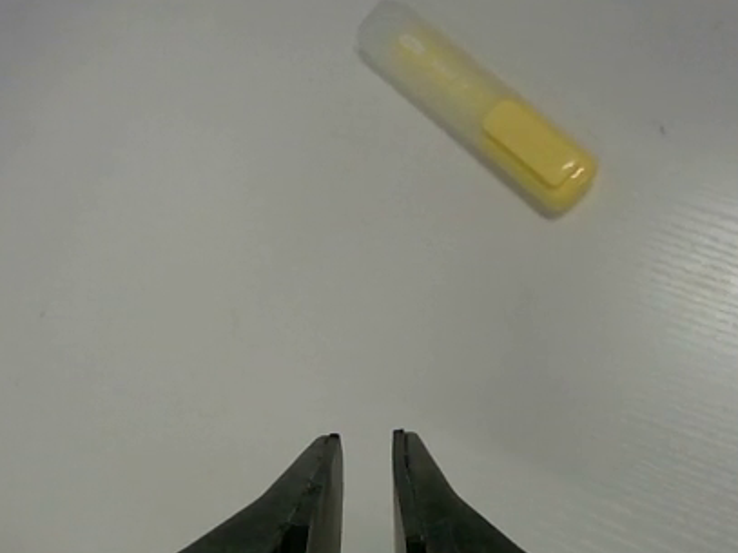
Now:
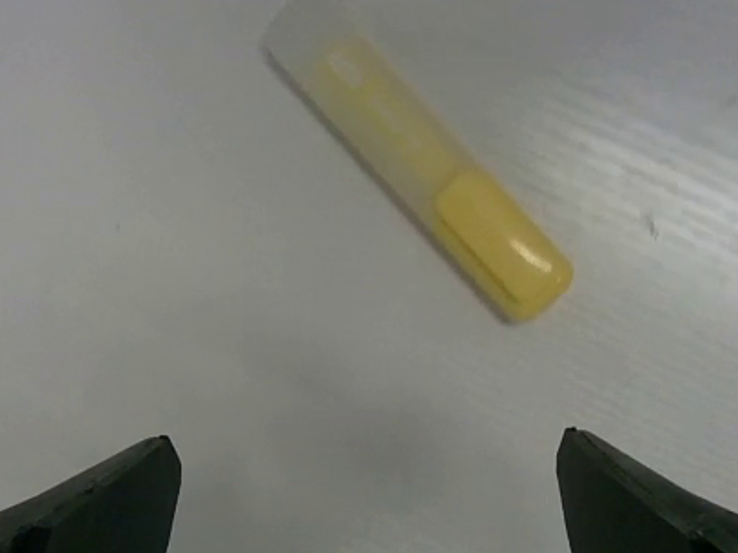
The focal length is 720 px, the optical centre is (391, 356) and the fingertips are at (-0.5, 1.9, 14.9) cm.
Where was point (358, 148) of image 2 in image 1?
[424, 99]
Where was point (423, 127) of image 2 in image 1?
[472, 76]
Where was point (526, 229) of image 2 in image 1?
[557, 136]
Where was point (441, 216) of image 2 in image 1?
[487, 133]
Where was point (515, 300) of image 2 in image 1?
[551, 186]
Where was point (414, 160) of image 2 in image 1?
[464, 98]
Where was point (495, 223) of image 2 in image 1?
[531, 133]
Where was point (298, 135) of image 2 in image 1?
[381, 102]
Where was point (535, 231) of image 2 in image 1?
[565, 136]
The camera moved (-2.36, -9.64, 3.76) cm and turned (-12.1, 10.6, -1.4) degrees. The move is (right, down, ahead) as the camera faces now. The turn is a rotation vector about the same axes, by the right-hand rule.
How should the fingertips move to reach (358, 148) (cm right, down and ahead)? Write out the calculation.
In image 1: (424, 99)
Lens distortion: small
Without the rotation = (424, 99) rotated by (12.1, -10.6, 1.4) degrees = (295, -94)
Shift in y = -94 − 148 = -242 px
Pixels from centre = -94 − 356 = -450 px
Depth = (focal length × move down − pixels from centre × move ahead) / shift = (720 × (-9.64) − (-450) × 3.76) / (-242) = (-6940.8 − (-1692)) / (-242) = -5248.8 / (-242) = 21.7 cm
Right of the camera = (x − centre x) × depth / focal length = (358 − 391) × 21.7 / 720 = -1.0 cm
Down from the camera = (y − centre y) × depth / focal length = (148 − 356) × 21.7 / 720 = -6.3 cm
From the fingertips = (right, down, depth) − fingertips = (-1.0, -6.3, 21.7) − (-0.5, 1.9, 14.9) = (-0.5, -8.2, 6.8) cm
Between the fingers? no
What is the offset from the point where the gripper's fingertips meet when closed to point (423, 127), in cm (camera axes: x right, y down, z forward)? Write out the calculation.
In image 1: (472, 76)
Lens distortion: small
Without the rotation = (472, 76) rotated by (12.1, -10.6, 1.4) degrees = (349, -115)
Shift in y = -115 − 127 = -242 px
Pixels from centre = -115 − 356 = -471 px
Depth = (focal length × move down − pixels from centre × move ahead) / shift = (720 × (-9.64) − (-471) × 3.76) / (-242) = (-6940.8 − (-1770.96)) / (-242) = -5169.84 / (-242) = 21.4 cm
Right of the camera = (x − centre x) × depth / focal length = (423 − 391) × 21.4 / 720 = 1.0 cm
Down from the camera = (y − centre y) × depth / focal length = (127 − 356) × 21.4 / 720 = -6.8 cm
From the fingertips = (right, down, depth) − fingertips = (1.0, -6.8, 21.4) − (-0.5, 1.9, 14.9) = (1.5, -8.7, 6.5) cm
Between the fingers? no
